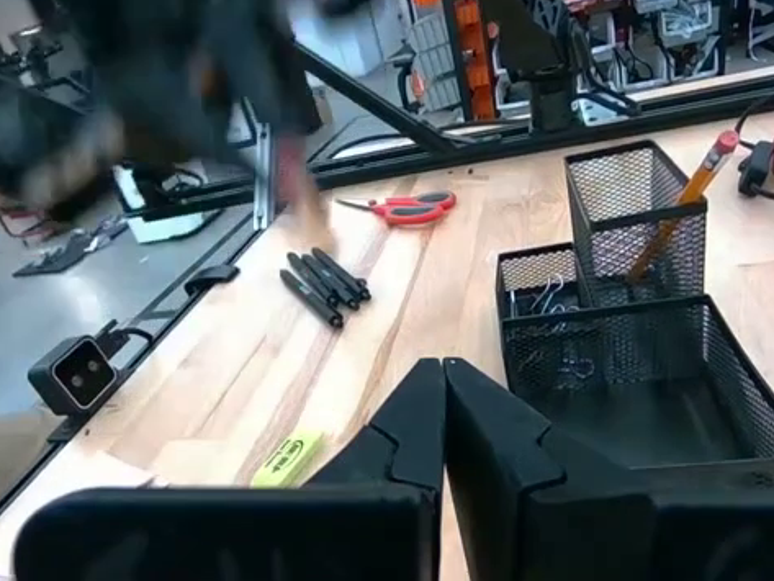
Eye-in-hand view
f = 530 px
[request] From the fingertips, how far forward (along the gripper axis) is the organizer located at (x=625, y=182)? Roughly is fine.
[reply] 232 millimetres
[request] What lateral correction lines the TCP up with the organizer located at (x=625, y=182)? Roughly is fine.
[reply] Right: 136 millimetres
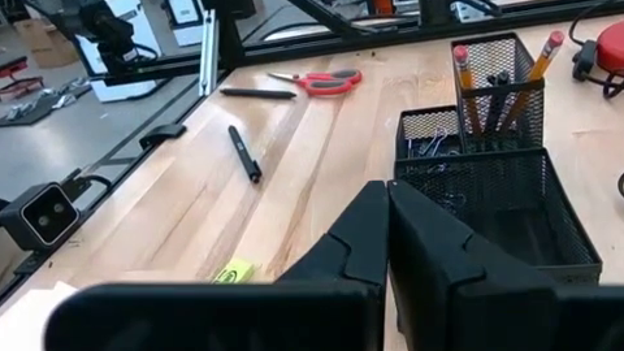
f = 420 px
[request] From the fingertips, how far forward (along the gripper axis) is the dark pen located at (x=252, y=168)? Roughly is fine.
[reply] 294 millimetres
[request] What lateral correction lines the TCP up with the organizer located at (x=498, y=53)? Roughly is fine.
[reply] Right: 111 millimetres
